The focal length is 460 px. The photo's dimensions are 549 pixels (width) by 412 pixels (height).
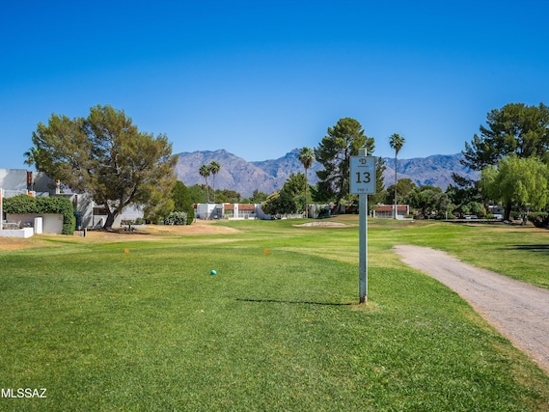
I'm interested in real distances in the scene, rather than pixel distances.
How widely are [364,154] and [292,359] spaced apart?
498 centimetres

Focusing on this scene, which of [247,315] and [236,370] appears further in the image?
[247,315]

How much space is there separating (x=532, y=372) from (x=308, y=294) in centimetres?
561

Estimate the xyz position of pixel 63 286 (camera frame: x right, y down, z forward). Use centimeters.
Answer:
(-521, 198, 1130)

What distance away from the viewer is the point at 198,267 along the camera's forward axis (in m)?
14.9

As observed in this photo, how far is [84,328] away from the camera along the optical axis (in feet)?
24.7

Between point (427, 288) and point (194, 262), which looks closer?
point (427, 288)

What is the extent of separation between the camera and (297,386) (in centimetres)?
548

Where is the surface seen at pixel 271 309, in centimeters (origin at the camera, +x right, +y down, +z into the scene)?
(-6, 209, 932)

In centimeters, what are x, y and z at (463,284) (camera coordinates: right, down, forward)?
(595, 246, 1450)

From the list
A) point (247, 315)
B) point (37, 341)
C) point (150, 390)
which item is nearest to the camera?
point (150, 390)

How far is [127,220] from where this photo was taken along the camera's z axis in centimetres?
6591

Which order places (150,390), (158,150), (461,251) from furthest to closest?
1. (158,150)
2. (461,251)
3. (150,390)

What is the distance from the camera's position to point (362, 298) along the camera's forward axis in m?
10.1

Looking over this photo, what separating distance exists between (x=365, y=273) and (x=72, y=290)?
265 inches

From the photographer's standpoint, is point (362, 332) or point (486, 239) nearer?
point (362, 332)

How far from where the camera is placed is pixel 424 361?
6464 millimetres

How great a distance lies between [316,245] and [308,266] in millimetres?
14536

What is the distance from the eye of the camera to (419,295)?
11691mm

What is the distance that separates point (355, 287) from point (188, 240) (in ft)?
93.9

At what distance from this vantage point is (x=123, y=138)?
52.1 metres

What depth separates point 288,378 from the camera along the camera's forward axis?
5.69m

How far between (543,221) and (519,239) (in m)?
21.7
